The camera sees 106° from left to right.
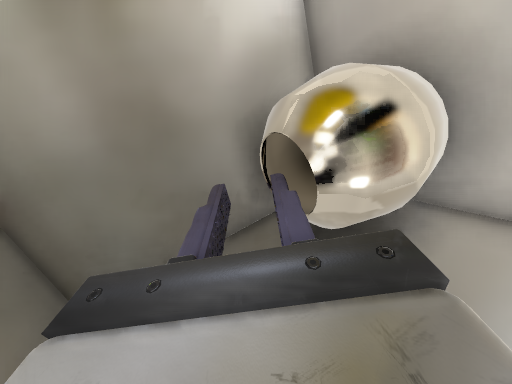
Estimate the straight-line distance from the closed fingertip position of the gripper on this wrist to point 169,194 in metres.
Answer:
0.113

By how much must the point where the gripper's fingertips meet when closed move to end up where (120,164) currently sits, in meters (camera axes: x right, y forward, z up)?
(-0.129, 0.038, 0.026)

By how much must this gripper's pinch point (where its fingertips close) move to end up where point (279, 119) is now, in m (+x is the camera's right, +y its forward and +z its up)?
(0.024, 0.000, 0.056)

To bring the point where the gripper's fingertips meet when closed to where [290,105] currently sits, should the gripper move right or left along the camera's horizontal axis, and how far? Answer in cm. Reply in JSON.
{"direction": "right", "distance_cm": 3.1}

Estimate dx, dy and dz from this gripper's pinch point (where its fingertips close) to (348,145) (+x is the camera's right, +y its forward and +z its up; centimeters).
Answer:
(6.3, -3.2, 2.7)

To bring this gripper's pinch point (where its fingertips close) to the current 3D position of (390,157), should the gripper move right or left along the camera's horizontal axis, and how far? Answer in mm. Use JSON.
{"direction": "right", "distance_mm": 91}

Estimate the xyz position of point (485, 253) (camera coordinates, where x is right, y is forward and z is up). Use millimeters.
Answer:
(175, 147, -47)

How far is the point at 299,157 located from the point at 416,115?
0.467 ft

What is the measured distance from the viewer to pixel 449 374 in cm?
3.3

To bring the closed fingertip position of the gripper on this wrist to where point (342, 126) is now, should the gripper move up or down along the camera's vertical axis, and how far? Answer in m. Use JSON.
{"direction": "up", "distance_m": 0.039}

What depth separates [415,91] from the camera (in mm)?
130

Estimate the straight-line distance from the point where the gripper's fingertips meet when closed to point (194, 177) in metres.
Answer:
0.101

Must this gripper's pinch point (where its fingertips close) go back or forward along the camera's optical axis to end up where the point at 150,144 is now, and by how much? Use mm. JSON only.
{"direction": "forward", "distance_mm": 46}

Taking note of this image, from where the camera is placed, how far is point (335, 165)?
12.7 cm

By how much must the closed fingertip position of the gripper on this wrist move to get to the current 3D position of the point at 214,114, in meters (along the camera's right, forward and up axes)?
(-0.043, 0.069, 0.087)

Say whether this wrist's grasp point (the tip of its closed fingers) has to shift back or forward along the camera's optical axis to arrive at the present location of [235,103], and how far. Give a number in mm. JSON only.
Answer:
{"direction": "forward", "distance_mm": 77}

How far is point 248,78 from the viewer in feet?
0.757

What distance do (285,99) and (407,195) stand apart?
12.0cm

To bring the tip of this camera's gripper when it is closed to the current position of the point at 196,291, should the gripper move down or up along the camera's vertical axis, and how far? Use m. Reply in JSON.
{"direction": "down", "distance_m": 0.031}

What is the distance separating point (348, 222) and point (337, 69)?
0.121 m
